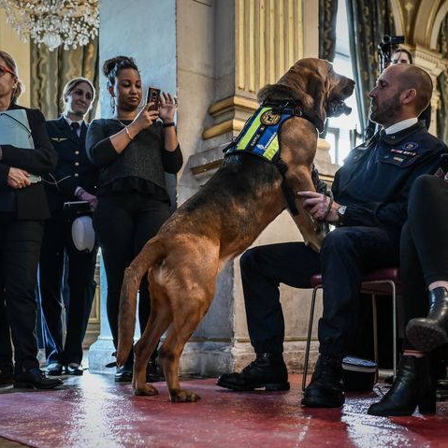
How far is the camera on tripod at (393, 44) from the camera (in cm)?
421.9
